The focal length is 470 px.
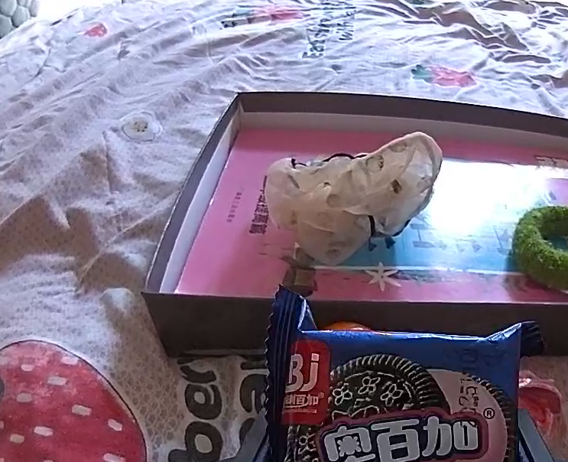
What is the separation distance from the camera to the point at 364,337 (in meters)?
0.10

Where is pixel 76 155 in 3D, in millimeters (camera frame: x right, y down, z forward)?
(-155, -58, 322)

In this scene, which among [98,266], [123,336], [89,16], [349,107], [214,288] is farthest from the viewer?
[89,16]

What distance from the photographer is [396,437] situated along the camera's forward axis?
0.298ft

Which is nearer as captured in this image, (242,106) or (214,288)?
(214,288)

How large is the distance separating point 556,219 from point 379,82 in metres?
0.26

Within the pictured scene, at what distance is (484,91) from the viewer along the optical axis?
1.507 feet

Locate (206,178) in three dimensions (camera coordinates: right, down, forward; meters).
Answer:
(-0.050, -0.034, 0.299)

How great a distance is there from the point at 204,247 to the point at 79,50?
426 mm

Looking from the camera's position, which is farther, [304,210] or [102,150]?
[102,150]

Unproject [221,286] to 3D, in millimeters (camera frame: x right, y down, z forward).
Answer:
(-32, 27, 238)

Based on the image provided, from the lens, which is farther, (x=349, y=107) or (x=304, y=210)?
(x=349, y=107)

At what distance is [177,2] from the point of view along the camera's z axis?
666 millimetres

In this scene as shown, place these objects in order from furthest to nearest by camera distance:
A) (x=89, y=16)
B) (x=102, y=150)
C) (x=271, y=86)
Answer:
(x=89, y=16)
(x=271, y=86)
(x=102, y=150)

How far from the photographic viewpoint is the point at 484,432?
0.289 ft

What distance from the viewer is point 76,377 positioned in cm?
18.7

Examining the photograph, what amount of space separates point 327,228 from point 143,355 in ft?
0.35

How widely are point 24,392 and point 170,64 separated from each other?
381 millimetres

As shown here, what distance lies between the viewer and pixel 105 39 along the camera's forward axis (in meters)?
0.56

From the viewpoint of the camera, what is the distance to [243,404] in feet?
0.59

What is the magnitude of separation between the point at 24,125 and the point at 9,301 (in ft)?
0.74

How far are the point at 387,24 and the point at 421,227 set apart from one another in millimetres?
450

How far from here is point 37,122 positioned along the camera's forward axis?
389 mm
